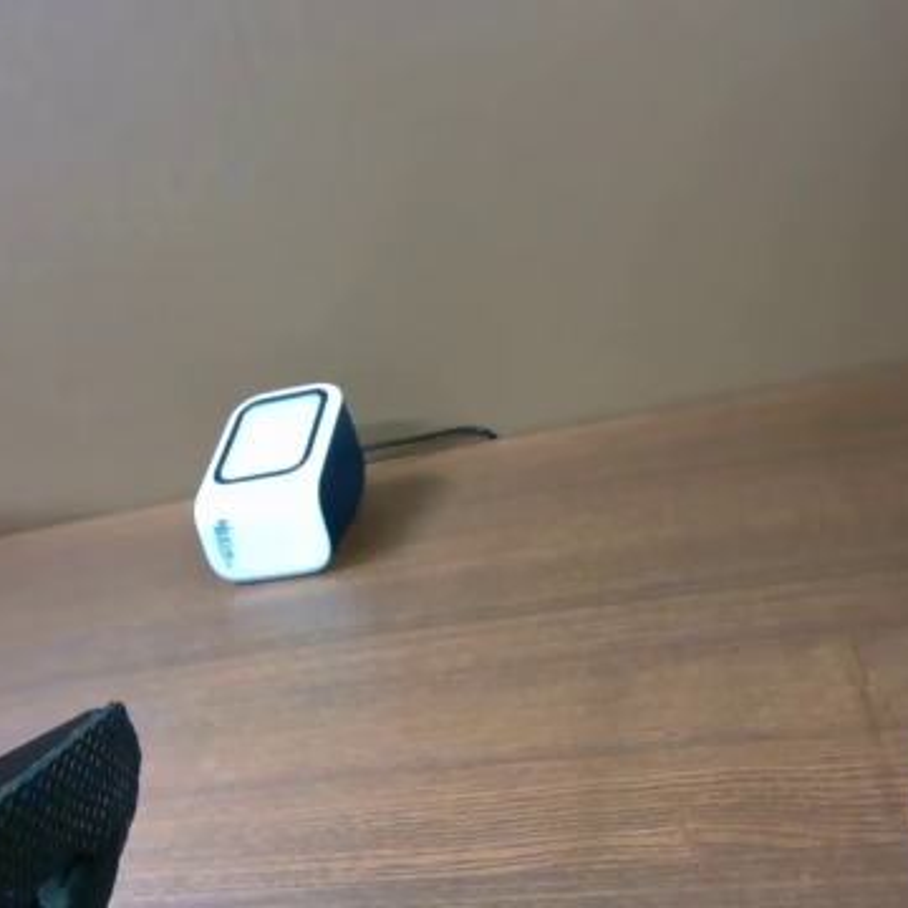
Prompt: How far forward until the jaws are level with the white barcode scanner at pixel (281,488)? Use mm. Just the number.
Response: 382

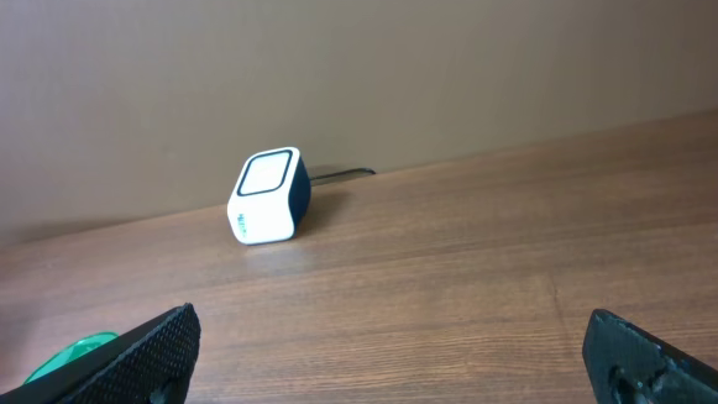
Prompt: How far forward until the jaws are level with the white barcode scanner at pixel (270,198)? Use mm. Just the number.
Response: 382

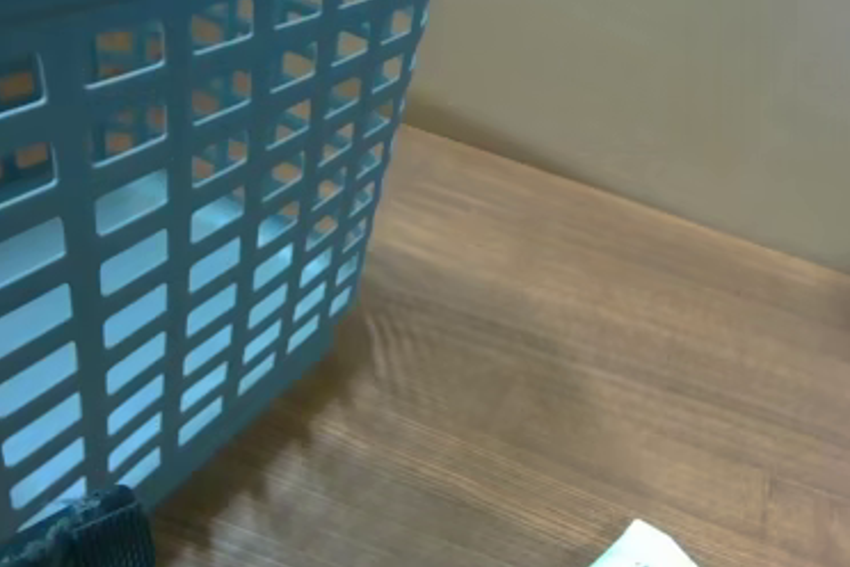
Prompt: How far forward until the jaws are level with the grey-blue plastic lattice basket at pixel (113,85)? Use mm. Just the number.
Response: 117

